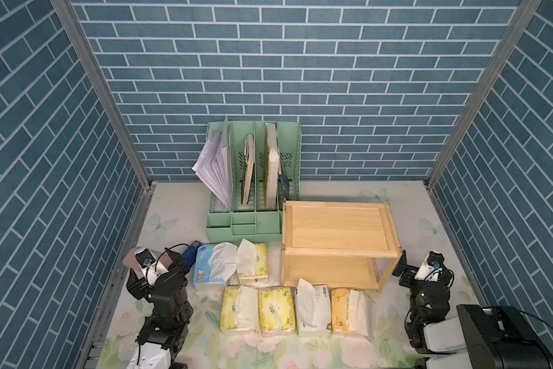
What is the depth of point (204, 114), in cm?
103.3
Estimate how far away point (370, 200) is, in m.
1.20
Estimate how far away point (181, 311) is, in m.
0.64
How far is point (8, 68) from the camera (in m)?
0.62
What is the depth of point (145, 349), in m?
0.57
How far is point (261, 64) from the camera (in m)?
0.90
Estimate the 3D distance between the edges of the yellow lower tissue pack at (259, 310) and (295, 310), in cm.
10.3
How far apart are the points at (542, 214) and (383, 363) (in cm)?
55.9
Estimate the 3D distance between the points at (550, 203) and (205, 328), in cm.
95.7
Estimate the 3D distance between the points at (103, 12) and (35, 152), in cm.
41.5
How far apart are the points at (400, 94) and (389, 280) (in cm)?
60.7
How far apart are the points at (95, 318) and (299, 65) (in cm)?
99.8
